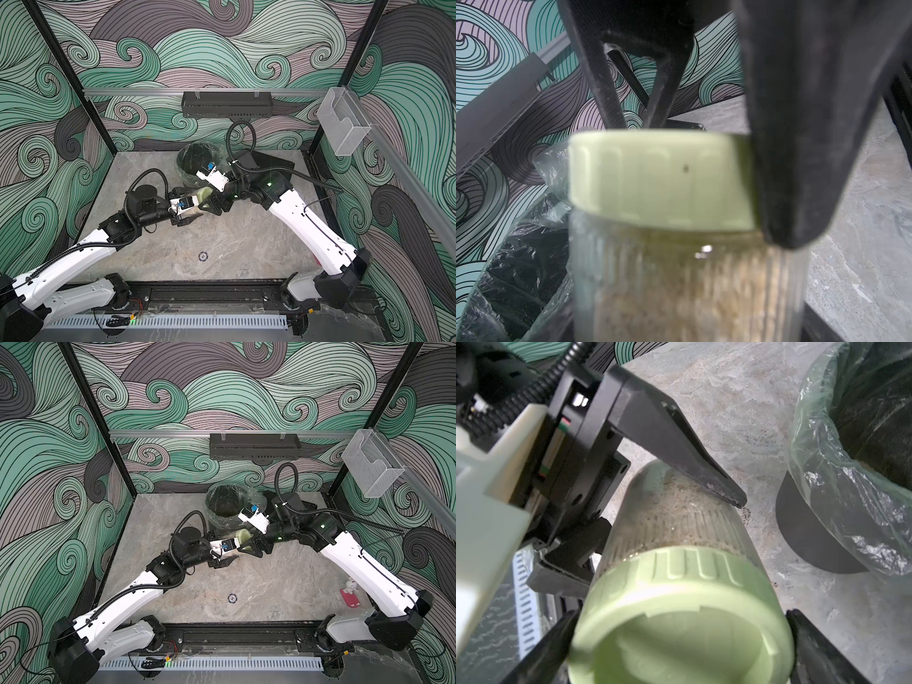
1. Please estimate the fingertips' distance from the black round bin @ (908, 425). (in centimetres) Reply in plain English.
The gap from the gripper tips to the black round bin @ (908, 425) is around 37.3 centimetres.
